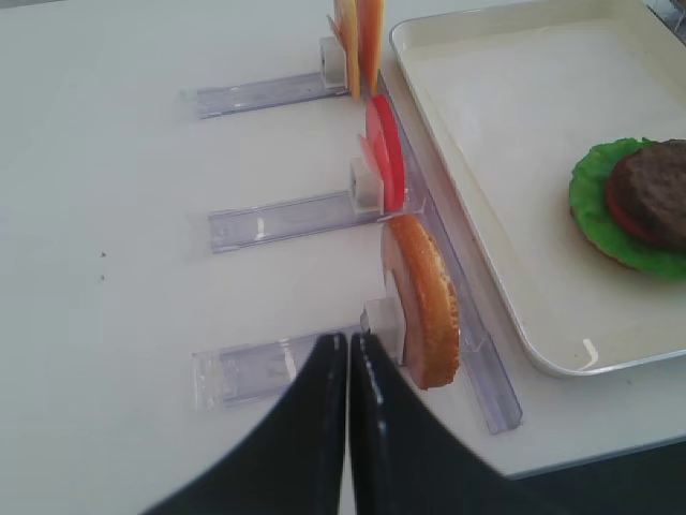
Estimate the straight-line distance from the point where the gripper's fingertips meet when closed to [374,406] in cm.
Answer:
3.6

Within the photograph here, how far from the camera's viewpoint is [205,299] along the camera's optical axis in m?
0.360

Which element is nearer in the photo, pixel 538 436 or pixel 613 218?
pixel 538 436

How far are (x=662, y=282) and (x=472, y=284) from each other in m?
0.127

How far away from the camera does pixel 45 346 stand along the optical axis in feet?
1.129

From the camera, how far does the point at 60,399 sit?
32.3cm

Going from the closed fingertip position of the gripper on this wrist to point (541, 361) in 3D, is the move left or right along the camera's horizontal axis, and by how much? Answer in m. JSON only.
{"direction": "right", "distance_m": 0.114}

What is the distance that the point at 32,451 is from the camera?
0.306 meters

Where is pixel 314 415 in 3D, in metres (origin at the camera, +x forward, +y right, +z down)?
(0.082, -0.005, 0.028)

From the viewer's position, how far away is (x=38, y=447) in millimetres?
307

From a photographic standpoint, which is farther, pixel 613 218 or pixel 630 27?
pixel 630 27

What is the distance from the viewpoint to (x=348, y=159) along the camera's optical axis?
43.6cm

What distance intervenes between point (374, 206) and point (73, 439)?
0.240 m

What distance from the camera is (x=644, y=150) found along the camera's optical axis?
1.212ft

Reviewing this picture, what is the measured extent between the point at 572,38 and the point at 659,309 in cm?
29.4

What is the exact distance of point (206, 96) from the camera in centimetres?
48.8

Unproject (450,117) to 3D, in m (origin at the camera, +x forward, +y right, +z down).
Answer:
(0.461, 0.093, -0.103)

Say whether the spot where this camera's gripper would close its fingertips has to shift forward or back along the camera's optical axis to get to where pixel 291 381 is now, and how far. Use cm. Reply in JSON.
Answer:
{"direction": "forward", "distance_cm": 20.4}

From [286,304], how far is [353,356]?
10.15 inches

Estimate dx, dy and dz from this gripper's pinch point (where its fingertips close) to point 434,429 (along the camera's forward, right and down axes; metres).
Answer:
(-0.043, 0.012, 0.001)

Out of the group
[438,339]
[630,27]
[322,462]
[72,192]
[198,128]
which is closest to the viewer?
[322,462]

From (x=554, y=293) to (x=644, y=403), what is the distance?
83mm

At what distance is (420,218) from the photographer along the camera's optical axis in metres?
0.392

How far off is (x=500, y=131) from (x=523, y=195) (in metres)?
0.071

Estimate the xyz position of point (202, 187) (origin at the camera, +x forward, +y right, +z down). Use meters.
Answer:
(0.422, -0.114, -0.038)

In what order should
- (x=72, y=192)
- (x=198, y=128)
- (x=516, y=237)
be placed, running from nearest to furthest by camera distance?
(x=516, y=237) < (x=72, y=192) < (x=198, y=128)

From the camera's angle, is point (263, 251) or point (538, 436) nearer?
point (538, 436)
